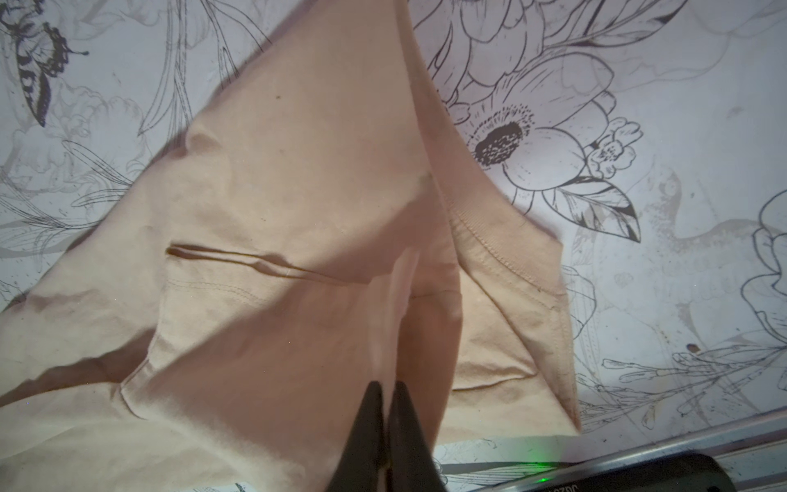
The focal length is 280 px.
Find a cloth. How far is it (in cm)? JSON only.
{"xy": [288, 265], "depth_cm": 16.6}
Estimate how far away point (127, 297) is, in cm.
20.1
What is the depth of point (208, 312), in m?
0.180
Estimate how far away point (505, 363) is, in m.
0.155
